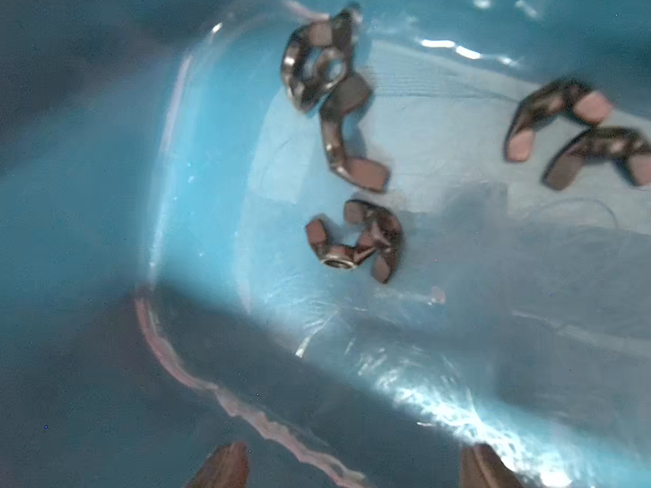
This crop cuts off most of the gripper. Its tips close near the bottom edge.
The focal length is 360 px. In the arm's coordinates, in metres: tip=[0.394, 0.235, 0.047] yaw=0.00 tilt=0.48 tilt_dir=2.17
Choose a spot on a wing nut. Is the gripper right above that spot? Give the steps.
Wing nut: at (384, 226)
Going straight down, the gripper lands at: (390, 407)
Offset right in the picture: about -0.002 m
Offset up in the picture: about 0.059 m
Picture right, in the arm's axes = (cos(yaw), sin(yaw)) = (cos(0.00), sin(0.00)) = (1.000, 0.000)
Picture up, in the arm's axes = (-sin(yaw), cos(yaw)) = (0.000, 1.000)
Move = offset right * picture right + offset up * picture up = -0.002 * (1.000, 0.000) + 0.059 * (0.000, 1.000) = (-0.002, 0.059) m
Goal = tip + move = (0.394, 0.235) + (-0.002, 0.059) = (0.392, 0.294) m
Distance to move = sqrt((-0.002)^2 + 0.059^2) = 0.059 m
Lined up (within 0.02 m)? 0.059 >= 0.02, so no
